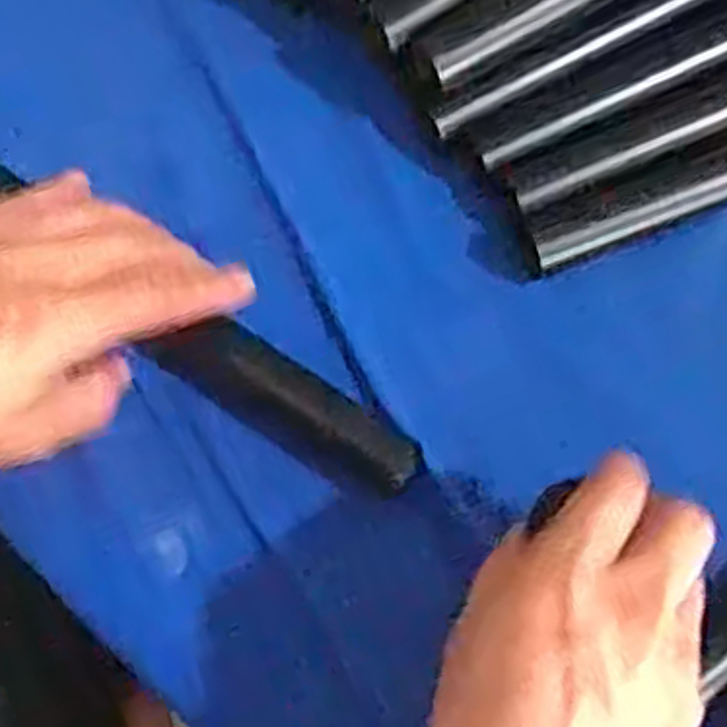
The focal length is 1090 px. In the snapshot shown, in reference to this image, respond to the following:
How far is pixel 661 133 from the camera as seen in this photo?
48.8 cm

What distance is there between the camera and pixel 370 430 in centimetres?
44.2

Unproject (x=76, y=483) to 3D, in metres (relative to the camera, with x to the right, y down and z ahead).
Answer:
(-0.113, 0.049, 0.436)

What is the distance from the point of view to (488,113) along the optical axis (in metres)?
0.495

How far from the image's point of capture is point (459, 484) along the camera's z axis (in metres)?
0.432

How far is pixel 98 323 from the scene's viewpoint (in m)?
0.394

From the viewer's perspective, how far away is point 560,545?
322 millimetres

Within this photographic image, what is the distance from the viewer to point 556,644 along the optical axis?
1.002 feet

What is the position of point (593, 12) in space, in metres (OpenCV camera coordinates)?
(0.102, -0.151, 0.501)

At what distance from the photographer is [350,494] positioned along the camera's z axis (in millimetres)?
436

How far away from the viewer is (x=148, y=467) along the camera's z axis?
0.438 m

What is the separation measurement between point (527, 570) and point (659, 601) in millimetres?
41

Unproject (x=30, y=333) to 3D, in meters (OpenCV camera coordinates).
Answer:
(-0.112, -0.008, 0.380)

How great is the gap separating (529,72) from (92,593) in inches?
11.47
